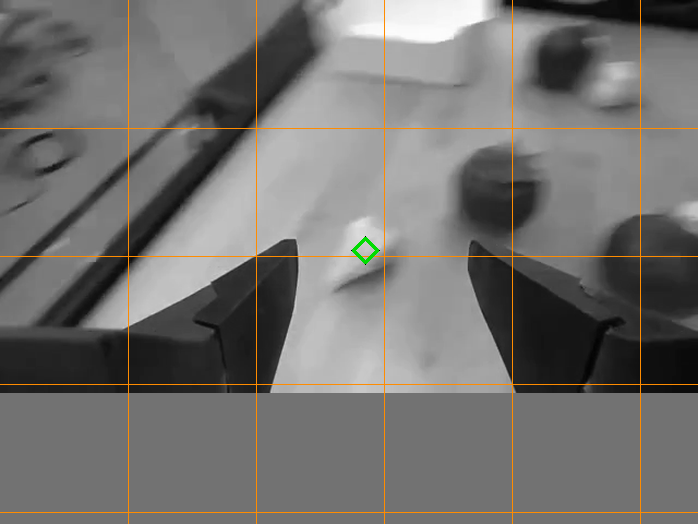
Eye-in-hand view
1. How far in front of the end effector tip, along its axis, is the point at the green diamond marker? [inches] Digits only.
5.5
